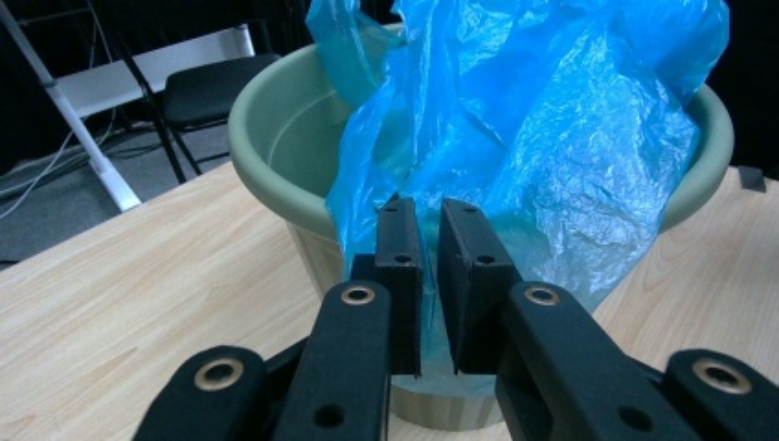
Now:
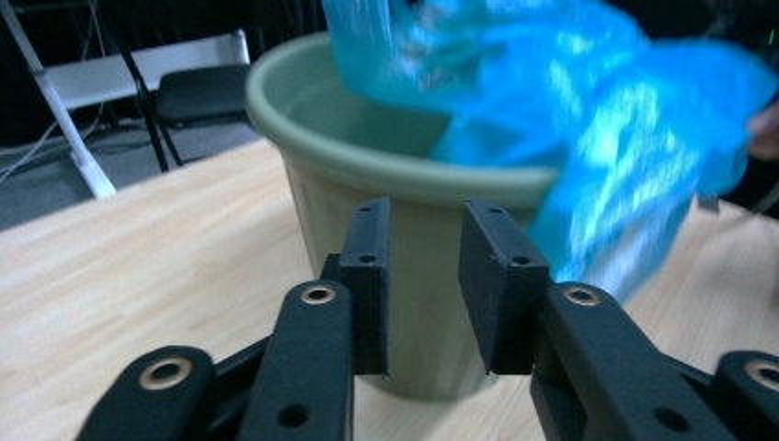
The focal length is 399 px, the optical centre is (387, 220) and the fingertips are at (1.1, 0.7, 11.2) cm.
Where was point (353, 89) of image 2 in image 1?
[347, 99]
